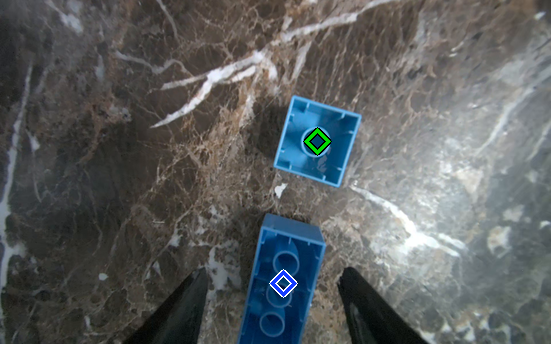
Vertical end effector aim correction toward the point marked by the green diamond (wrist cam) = up
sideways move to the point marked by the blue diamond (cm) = right: 0.6
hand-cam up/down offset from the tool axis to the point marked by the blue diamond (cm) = down: 0.5
